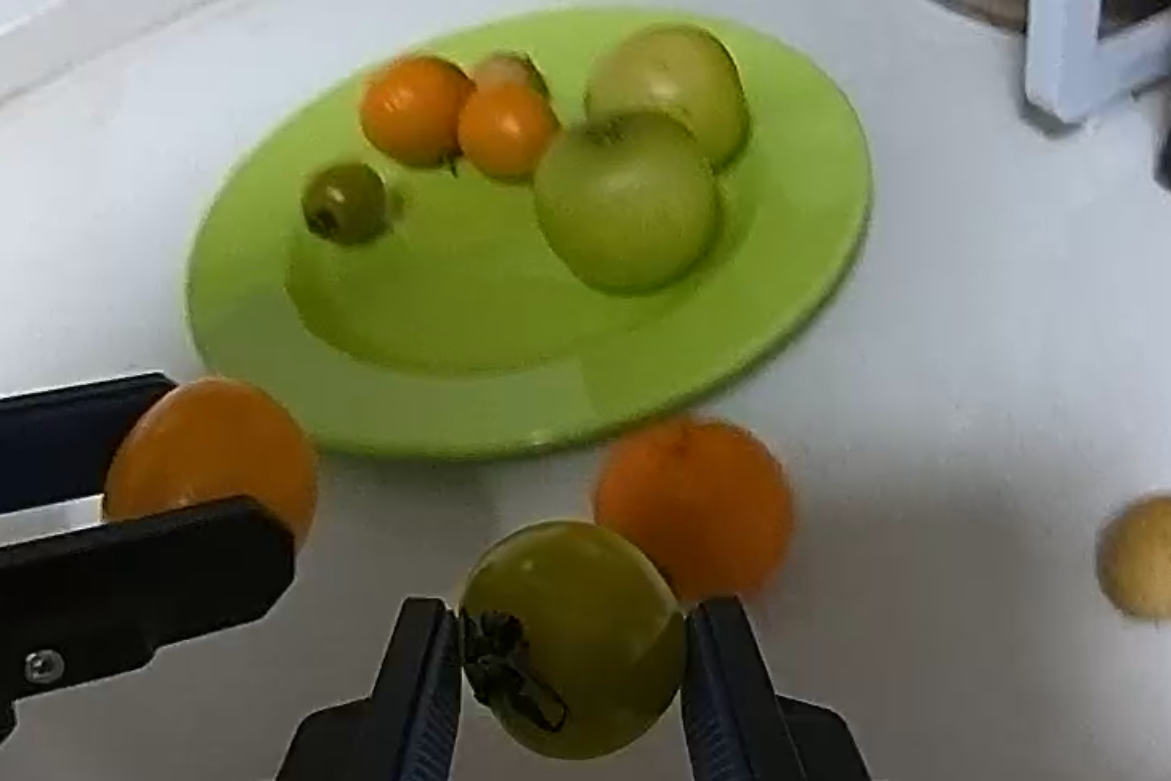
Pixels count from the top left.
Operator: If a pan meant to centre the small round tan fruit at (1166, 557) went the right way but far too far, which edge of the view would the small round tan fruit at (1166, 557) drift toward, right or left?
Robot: left
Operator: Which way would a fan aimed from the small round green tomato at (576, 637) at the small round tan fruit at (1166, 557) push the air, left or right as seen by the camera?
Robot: right
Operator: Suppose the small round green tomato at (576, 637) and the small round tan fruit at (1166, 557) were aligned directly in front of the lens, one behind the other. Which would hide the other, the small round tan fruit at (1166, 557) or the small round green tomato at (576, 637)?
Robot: the small round green tomato
